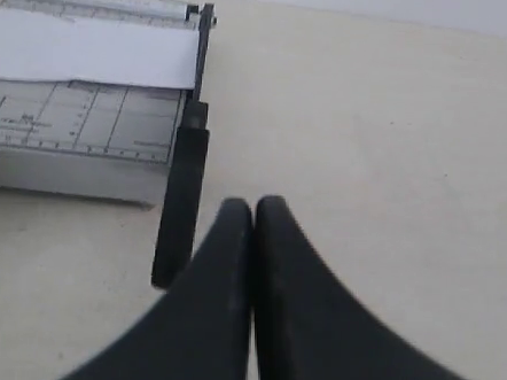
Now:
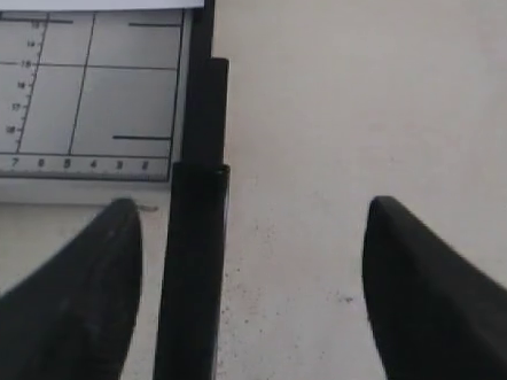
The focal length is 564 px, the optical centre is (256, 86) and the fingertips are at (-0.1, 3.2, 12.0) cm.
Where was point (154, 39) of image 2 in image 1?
[162, 104]
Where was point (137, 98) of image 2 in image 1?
[150, 127]
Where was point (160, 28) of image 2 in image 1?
[166, 100]
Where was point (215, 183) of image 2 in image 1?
[201, 137]
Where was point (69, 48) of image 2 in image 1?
[110, 103]
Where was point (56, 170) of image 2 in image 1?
[99, 153]
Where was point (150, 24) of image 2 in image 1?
[160, 98]
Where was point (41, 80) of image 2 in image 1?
[92, 115]
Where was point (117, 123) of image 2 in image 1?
[137, 136]
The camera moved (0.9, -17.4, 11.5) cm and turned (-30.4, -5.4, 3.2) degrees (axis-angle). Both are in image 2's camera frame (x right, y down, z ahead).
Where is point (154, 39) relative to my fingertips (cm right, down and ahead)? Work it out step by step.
Match in image 1: (162, 104)
Lens distortion: small
Corrected for the turn = (162, 104) rotated by (30.4, 5.4, -3.2) degrees = (200, -215)
Disparity in y = -215 - 39 = -254 px
Pixels from centre = -215 - 86 = -301 px
Depth = (focal length × move down - pixels from centre × move ahead) / disparity = (564 × (-17.4) - (-301) × 11.5) / (-254) = (-9813.6 - (-3461.5)) / (-254) = -6352.1 / (-254) = 25.0 cm
Right of the camera = (x - centre x) × depth / focal length = (154 - 256) × 25.0 / 564 = -4.5 cm
Down from the camera = (y - centre y) × depth / focal length = (39 - 86) × 25.0 / 564 = -2.1 cm
Offset = (right, down, depth) - fingertips = (-4.5, -2.1, 25.0) - (-0.1, 3.2, 12.0) = (-4.4, -5.3, 13.0) cm
Would the fingertips close on that exact spot? no
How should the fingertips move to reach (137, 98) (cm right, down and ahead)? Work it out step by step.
Match in image 1: (150, 127)
Lens distortion: small
Corrected for the turn = (150, 127) rotated by (30.4, 5.4, -3.2) degrees = (191, -185)
Disparity in y = -185 - 98 = -283 px
Pixels from centre = -185 - 86 = -271 px
Depth = (focal length × move down - pixels from centre × move ahead) / disparity = (564 × (-17.4) - (-271) × 11.5) / (-283) = (-9813.6 - (-3116.5)) / (-283) = -6697.1 / (-283) = 23.7 cm
Right of the camera = (x - centre x) × depth / focal length = (137 - 256) × 23.7 / 564 = -5.0 cm
Down from the camera = (y - centre y) × depth / focal length = (98 - 86) × 23.7 / 564 = 0.5 cm
Offset = (right, down, depth) - fingertips = (-5.0, 0.5, 23.7) - (-0.1, 3.2, 12.0) = (-4.9, -2.7, 11.7) cm
Would the fingertips close on that exact spot? no
